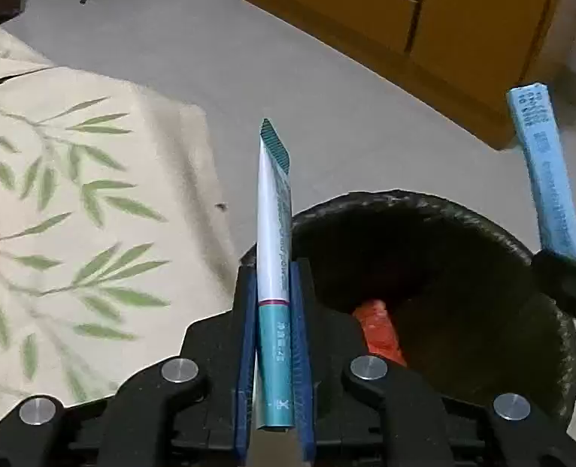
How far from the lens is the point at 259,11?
60.79 inches

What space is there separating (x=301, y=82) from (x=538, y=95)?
3.847ft

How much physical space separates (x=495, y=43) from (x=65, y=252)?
1.10 meters

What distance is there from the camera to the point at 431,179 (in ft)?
3.51

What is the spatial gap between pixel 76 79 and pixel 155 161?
8.7cm

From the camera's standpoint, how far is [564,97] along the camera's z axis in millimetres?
1377

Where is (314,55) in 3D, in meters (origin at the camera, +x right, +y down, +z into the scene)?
(0.087, -0.558, 1.375)

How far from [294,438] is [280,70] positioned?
1296mm

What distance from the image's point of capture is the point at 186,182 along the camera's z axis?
210 mm

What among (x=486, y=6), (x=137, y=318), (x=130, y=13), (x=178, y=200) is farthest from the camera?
(x=130, y=13)

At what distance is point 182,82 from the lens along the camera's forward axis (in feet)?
4.07

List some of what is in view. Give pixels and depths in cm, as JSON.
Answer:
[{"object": "teal tube", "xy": [275, 231], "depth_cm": 11.9}]

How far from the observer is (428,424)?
0.222ft

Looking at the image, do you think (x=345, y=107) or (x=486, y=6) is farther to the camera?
(x=345, y=107)

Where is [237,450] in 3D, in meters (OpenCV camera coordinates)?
(-0.008, 0.035, 0.067)

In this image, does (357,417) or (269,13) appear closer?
(357,417)

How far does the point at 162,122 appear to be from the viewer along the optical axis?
232 millimetres

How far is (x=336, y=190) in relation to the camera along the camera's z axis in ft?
3.36
